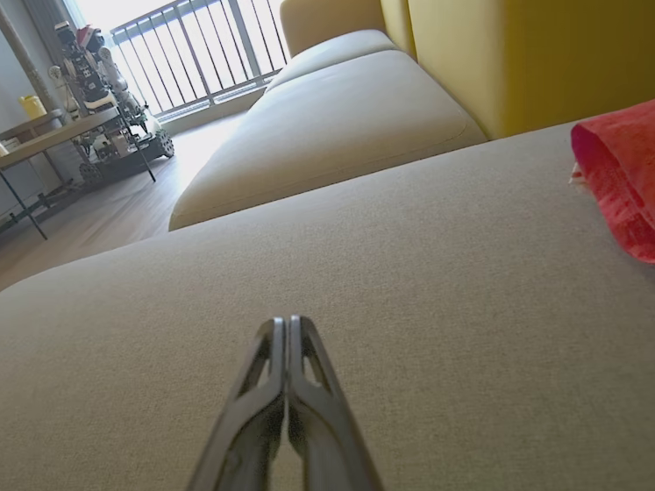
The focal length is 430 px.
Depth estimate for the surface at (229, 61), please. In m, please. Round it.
around 3.90 metres

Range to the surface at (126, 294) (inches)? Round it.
around 16 inches

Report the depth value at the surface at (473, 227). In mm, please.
around 326 millimetres

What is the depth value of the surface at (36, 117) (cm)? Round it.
around 281 centimetres

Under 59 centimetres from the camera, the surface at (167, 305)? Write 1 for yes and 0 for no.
1

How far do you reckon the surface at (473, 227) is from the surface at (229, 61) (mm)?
around 4036 millimetres

